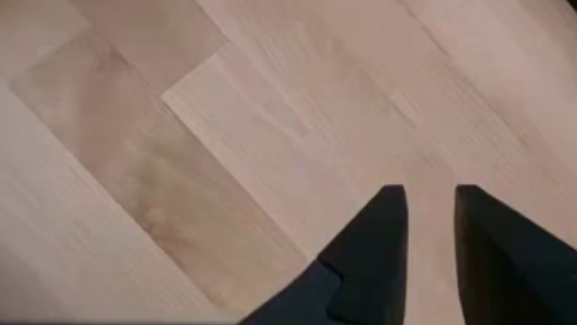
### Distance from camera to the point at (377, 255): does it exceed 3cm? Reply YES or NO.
YES

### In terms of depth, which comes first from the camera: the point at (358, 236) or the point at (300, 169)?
The point at (358, 236) sits closer.

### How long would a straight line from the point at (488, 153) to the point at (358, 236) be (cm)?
I'd say 24.4cm.

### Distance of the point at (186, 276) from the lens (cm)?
Around 26.9cm.

